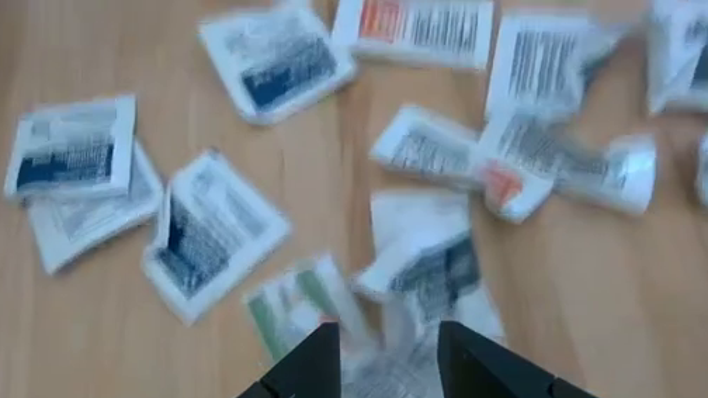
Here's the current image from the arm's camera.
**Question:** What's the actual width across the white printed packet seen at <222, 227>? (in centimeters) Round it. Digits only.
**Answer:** 5

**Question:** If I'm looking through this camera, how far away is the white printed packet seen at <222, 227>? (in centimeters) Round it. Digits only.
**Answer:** 17

